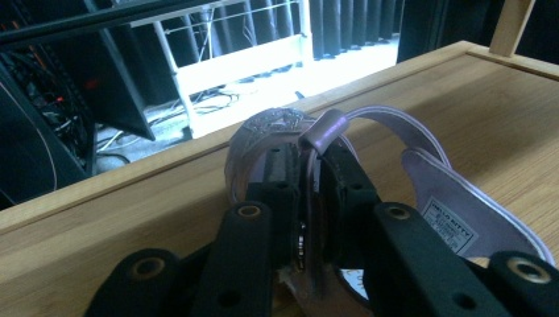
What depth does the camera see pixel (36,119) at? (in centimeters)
120.6 cm

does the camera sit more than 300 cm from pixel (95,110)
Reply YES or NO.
NO

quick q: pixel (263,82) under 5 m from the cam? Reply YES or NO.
YES

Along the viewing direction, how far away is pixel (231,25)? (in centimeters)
185.1 cm

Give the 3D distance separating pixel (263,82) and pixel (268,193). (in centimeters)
209.0 cm

